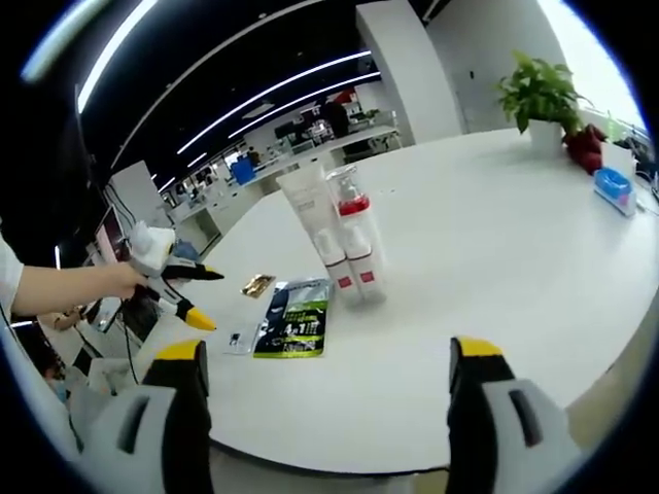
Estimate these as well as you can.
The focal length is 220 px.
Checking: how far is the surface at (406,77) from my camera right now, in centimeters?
183.2 cm
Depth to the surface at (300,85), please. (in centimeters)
421.4 cm
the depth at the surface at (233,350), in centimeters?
29.3 cm
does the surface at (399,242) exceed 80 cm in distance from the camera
no
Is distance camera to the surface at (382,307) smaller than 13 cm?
no
